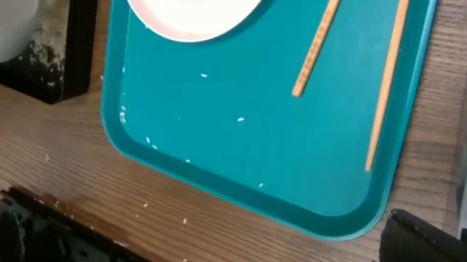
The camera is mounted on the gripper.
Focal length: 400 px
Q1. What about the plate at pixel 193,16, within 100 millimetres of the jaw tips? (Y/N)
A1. N

